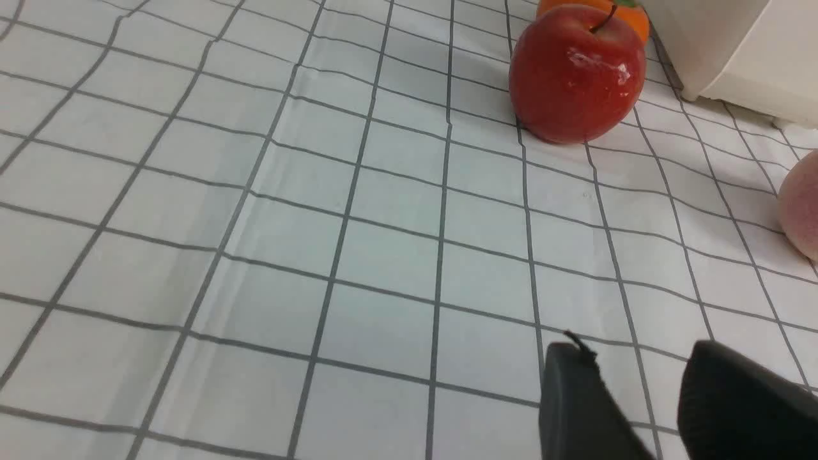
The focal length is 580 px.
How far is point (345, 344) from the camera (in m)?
0.215
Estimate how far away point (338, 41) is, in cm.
36.8
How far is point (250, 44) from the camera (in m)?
0.334
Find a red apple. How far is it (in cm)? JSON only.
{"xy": [575, 70], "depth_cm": 31.1}
